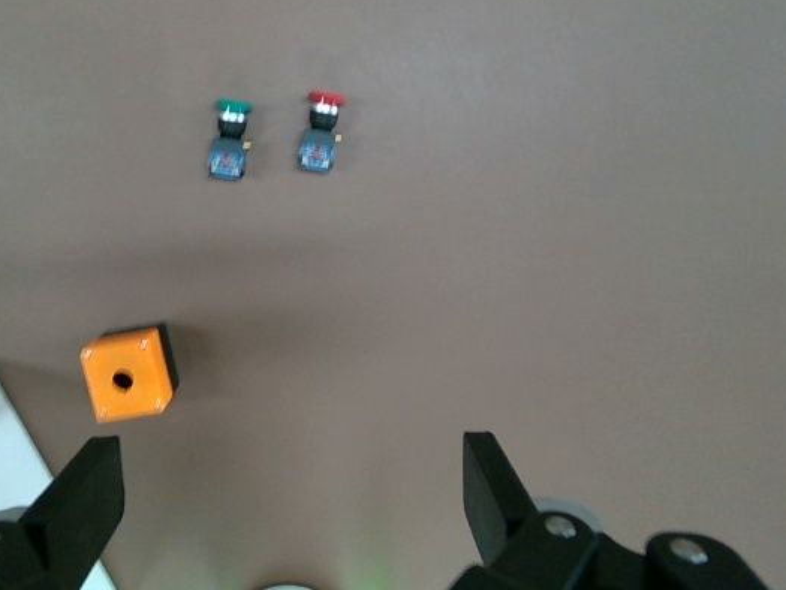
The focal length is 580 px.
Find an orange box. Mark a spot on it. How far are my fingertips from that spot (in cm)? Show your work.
Where the fingertips would meet: pixel (293, 443), depth: about 16.4 cm
Orange box: pixel (129, 372), depth: about 58.9 cm
Forward = object depth - fingertip depth = 58.9 - 16.4 = 42.5 cm
Right of the fingertips: about -19.5 cm
Down from the fingertips: about 8.2 cm
Total distance = sqrt(forward^2 + right^2 + down^2) = sqrt(42.5^2 + (-19.5)^2 + 8.2^2) = 47.5 cm
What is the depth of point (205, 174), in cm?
62.0
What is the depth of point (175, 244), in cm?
63.2
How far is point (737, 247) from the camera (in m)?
0.629
